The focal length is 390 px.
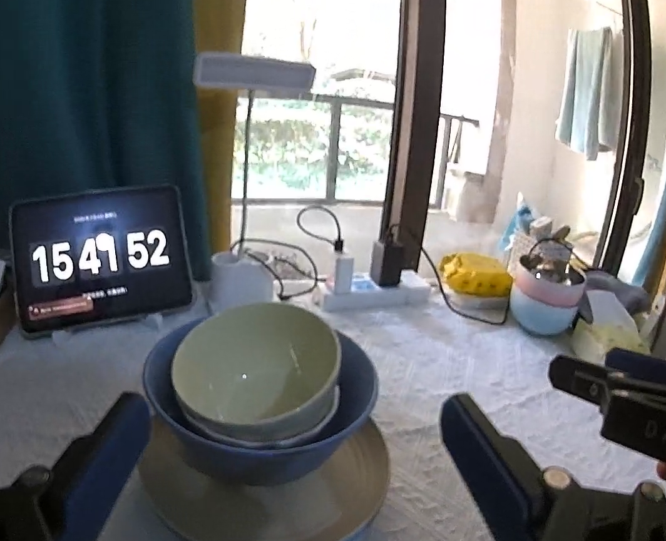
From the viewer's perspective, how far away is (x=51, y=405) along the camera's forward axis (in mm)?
292

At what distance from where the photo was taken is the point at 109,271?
0.44 m

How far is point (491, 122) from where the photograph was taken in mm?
2168

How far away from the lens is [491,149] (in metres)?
2.25

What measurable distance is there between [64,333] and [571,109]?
2.29 meters

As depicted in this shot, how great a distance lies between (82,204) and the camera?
0.42 metres

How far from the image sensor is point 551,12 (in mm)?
1911

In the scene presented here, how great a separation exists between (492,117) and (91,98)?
2.33m

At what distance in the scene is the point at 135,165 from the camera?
0.47 meters

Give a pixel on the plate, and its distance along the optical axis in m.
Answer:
[263, 509], 0.235 m

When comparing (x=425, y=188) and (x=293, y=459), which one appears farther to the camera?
(x=425, y=188)

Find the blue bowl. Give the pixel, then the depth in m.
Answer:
(258, 465), 0.204 m

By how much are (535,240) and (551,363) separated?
20.77 inches

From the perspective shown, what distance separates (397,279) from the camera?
603 millimetres

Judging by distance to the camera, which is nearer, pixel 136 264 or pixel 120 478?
pixel 120 478

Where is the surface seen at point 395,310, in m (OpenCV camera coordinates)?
(0.096, 0.061, 0.585)

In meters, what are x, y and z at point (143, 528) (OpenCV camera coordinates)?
(-0.134, 0.188, 0.207)

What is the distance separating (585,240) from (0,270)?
9.220 ft
